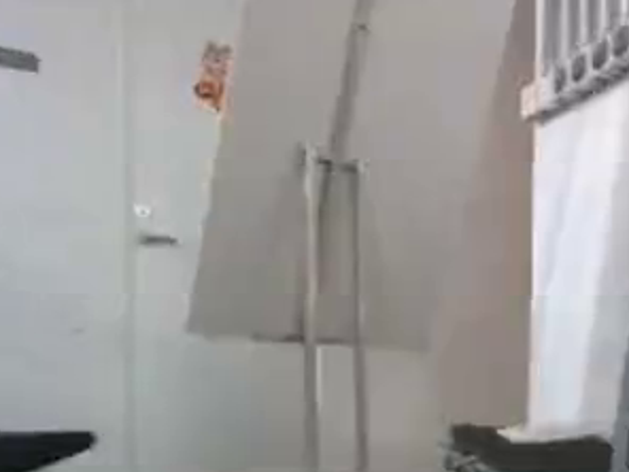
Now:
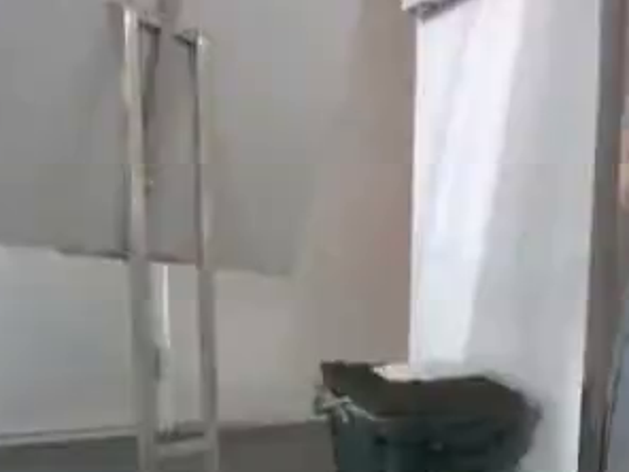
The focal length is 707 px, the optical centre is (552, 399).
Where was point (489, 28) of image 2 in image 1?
[595, 132]
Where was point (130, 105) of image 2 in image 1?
[309, 223]
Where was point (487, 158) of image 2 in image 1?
[597, 241]
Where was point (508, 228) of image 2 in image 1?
[616, 303]
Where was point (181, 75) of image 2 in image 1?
[345, 194]
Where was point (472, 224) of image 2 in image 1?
[585, 299]
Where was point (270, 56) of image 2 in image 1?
[414, 174]
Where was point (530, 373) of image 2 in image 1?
out of view
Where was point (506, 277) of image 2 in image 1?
[615, 346]
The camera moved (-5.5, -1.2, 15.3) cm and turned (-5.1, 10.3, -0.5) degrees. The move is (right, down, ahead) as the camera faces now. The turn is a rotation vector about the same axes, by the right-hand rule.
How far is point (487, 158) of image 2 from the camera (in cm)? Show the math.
Same point in image 1: (597, 241)
Lens distortion: small
With the camera's turn undone = (597, 241) rotated by (5.1, -10.3, 0.5) degrees = (471, 172)
Parallax in x = 471 - 487 = -16 px
Pixels from centre = 471 - 552 = -81 px
Depth = (focal length * move right - pixels from centre * move ahead) / parallax = (707 * (-5.5) - (-81) * 15.3) / (-16) = (-3888.5 - (-1239.3)) / (-16) = -2649.2 / (-16) = 165.6 cm
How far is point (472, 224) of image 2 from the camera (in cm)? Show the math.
Same point in image 1: (585, 299)
Lens distortion: small
With the camera's turn undone = (585, 299) rotated by (5.1, -10.3, 0.5) degrees = (458, 232)
Parallax in x = 458 - 472 = -14 px
Pixels from centre = 458 - 552 = -94 px
Depth = (focal length * move right - pixels from centre * move ahead) / parallax = (707 * (-5.5) - (-94) * 15.3) / (-14) = (-3888.5 - (-1438.2)) / (-14) = -2450.3 / (-14) = 175.0 cm
